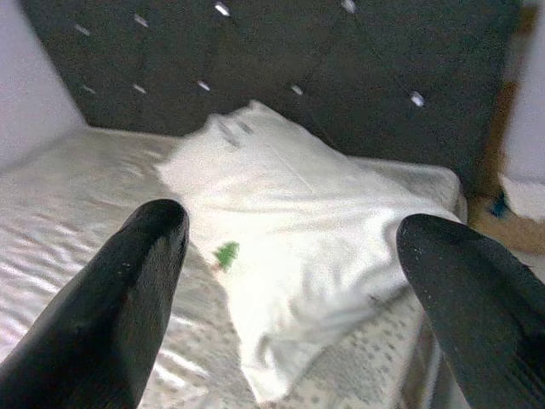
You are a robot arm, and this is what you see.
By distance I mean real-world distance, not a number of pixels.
The segment joining point (x=462, y=63) and point (x=302, y=278) has a length of 48 centimeters.
The Euclidean distance from point (x=464, y=78) to point (x=367, y=204) measures 36 centimeters.
A straight line from point (x=298, y=297) to point (x=234, y=239) would be 12 centimeters long.
